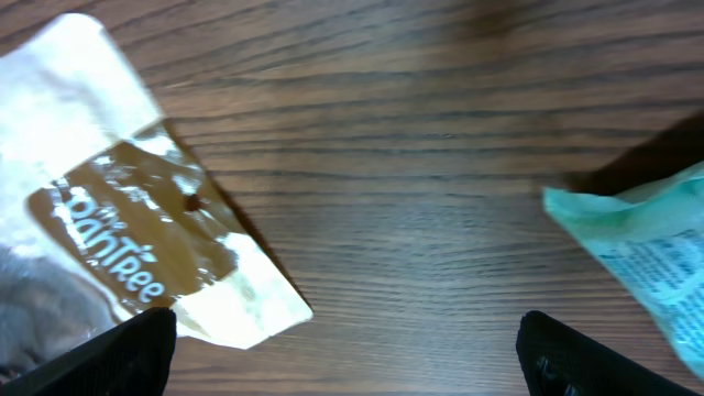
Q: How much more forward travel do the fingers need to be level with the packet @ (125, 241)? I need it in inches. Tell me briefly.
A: 2.6 inches ahead.
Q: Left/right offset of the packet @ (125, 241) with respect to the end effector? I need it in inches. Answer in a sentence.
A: That's 4.0 inches left.
